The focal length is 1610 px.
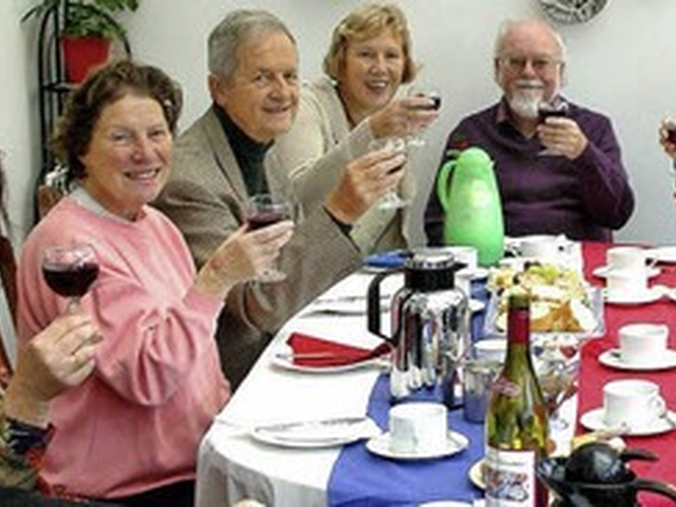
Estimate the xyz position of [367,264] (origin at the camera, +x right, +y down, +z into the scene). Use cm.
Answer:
(7, 3, 385)

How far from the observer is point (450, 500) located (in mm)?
1933

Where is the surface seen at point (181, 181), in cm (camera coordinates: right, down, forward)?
(-33, -15, 348)

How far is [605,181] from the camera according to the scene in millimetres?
4648

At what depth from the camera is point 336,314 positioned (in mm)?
3168

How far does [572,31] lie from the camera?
5.38 metres

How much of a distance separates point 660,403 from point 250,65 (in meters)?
1.83

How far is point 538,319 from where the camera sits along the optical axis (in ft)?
8.46

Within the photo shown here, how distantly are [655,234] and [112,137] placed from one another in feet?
10.1

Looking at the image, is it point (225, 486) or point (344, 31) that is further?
point (344, 31)

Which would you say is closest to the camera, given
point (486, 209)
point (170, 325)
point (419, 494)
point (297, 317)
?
point (419, 494)

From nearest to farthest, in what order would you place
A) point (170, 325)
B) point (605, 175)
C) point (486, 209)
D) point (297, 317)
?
point (170, 325), point (297, 317), point (486, 209), point (605, 175)

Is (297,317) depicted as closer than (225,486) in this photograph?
No

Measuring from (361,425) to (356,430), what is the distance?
34 millimetres

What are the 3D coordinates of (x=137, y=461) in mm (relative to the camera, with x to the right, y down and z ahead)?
(-324, 338, 2673)

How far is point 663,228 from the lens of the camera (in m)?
5.53

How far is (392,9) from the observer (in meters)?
4.92

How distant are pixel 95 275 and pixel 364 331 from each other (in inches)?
25.9

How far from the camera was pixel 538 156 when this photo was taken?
15.7ft

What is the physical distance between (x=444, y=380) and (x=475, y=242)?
4.54ft

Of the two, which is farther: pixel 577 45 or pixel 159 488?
pixel 577 45

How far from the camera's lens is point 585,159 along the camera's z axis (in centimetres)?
464

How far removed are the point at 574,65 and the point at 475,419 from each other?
10.9 ft
